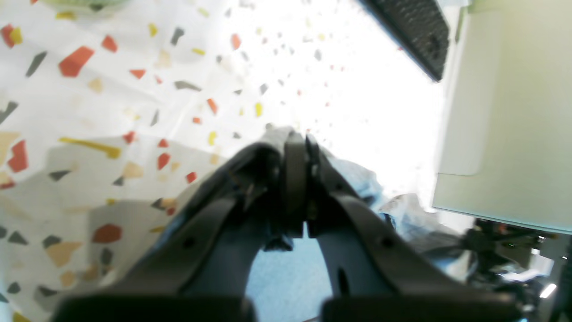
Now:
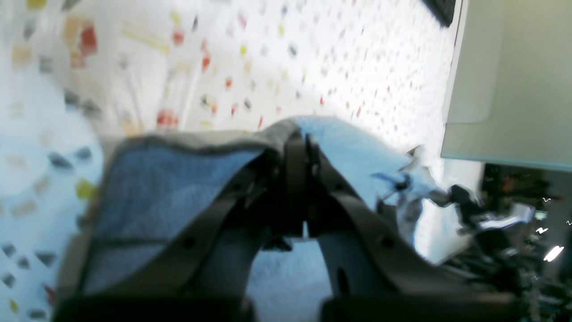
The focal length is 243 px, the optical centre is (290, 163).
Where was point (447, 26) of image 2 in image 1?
[437, 81]
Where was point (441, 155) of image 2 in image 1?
[433, 205]
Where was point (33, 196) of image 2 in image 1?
out of view
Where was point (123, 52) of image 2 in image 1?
[59, 163]
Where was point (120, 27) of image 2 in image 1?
[58, 135]
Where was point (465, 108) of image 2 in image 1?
[456, 158]
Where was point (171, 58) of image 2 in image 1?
[121, 160]
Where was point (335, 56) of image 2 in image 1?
[318, 127]
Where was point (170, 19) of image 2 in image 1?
[124, 118]
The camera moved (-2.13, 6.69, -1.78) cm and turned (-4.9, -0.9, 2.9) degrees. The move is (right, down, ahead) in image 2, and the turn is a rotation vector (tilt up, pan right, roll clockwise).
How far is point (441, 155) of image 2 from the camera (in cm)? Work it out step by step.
Same point in image 1: (433, 205)
Lens distortion: small
Corrected for the turn = (433, 205) rotated by (4.9, 0.9, -2.9) degrees = (438, 177)
Shift in y = 177 - 155 = 22 px
Pixels from centre = 177 - 163 = 14 px
Depth = (focal length × move down - pixels from centre × move ahead) / shift = (243 × 6.69 - 14 × (-1.78)) / 22 = (1625.67 - (-24.92)) / 22 = 1650.59 / 22 = 75.0 cm
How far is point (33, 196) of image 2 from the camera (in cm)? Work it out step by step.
Same point in image 1: out of view, so can't triangulate
Depth by eye ≈ 13.4 cm
